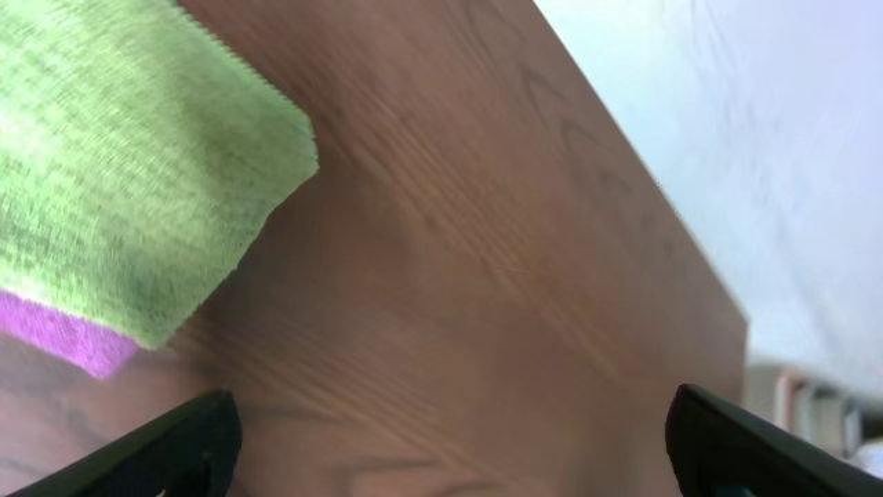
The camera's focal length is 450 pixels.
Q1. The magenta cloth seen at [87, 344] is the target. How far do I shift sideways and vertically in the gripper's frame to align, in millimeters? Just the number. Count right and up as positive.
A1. -163, -56

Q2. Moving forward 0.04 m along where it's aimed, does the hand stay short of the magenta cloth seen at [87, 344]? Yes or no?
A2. Yes

